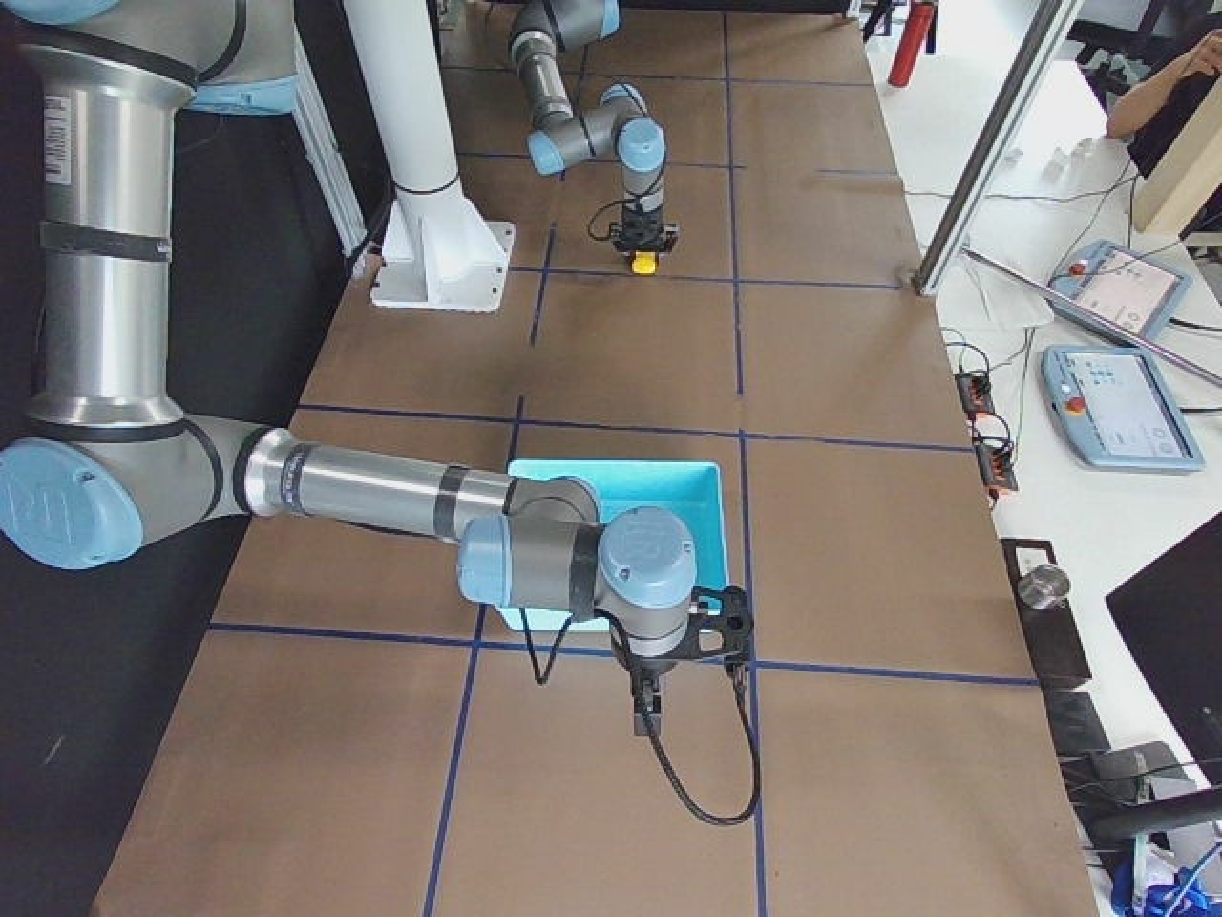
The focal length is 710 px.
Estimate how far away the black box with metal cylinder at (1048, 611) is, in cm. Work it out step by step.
Opposite edges: (1030, 540), (1067, 682)
Real size ≈ 22.6 cm
Size in pixels = √((1067 − 1030)² + (682 − 540)²) = 147 px
Distance = focal length × real size / size in pixels = 710 × 22.6 / 147 = 109.2 cm
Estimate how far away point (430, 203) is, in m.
1.303
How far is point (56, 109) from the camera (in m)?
0.534
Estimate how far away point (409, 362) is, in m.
1.341
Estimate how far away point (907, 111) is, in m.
2.035
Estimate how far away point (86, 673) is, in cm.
92.5
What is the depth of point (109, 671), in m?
0.975
